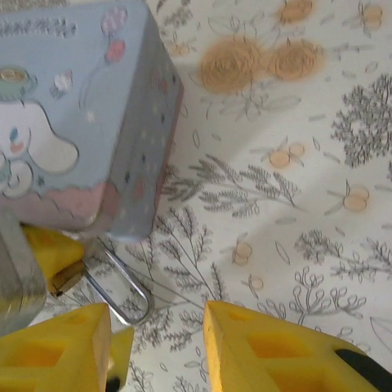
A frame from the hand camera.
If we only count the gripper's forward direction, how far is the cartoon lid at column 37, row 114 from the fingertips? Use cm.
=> I'd say 10.7 centimeters.
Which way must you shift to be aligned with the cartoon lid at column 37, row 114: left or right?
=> Left!
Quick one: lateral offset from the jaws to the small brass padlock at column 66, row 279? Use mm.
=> Just about 58 millimeters to the left.
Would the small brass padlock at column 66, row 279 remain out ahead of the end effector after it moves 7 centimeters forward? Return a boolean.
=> True
